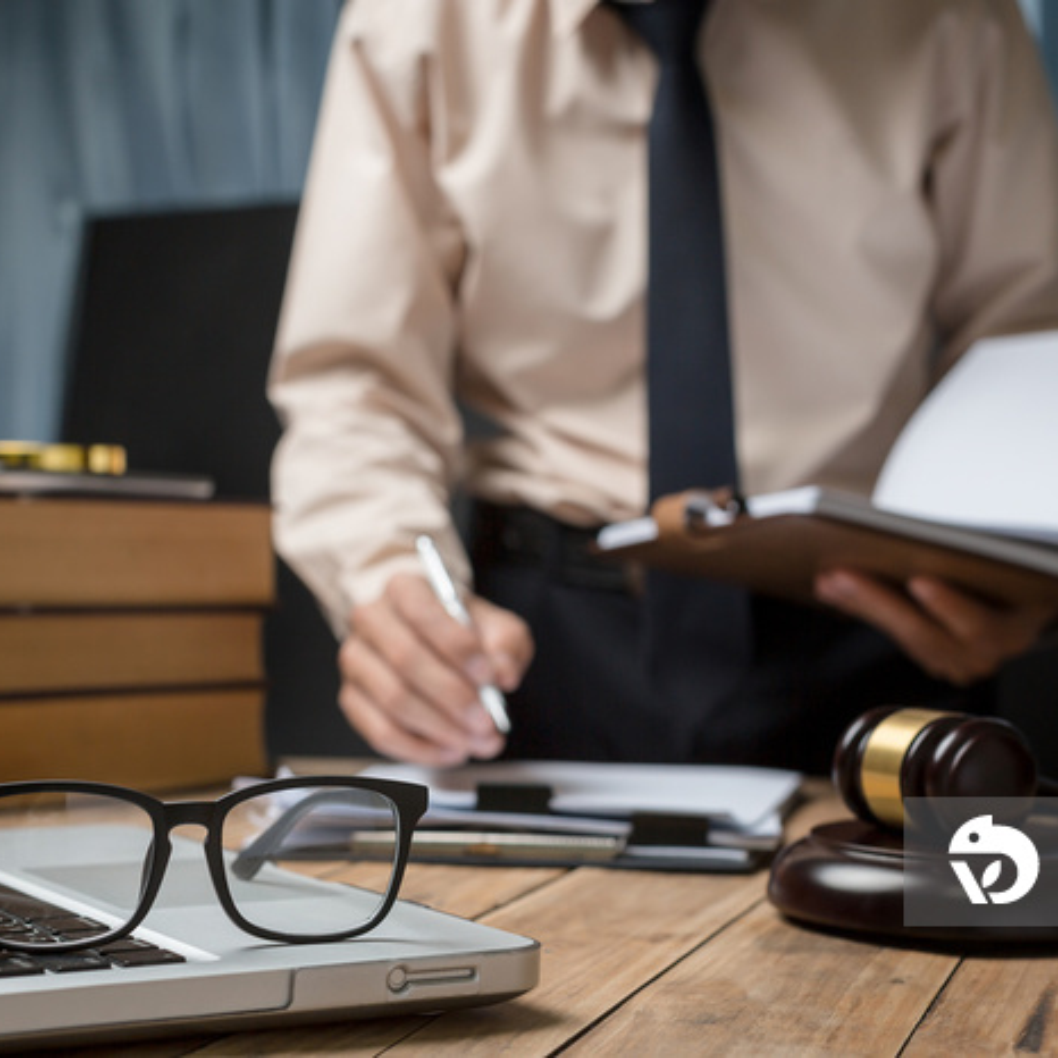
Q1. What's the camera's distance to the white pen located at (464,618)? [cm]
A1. 95.3 cm

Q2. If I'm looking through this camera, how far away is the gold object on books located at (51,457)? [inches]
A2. 43.6 in

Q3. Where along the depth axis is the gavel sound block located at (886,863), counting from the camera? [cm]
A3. 73.3 cm

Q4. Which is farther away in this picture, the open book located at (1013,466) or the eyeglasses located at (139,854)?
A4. the open book

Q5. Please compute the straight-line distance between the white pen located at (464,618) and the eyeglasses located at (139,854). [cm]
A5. 29.4 cm

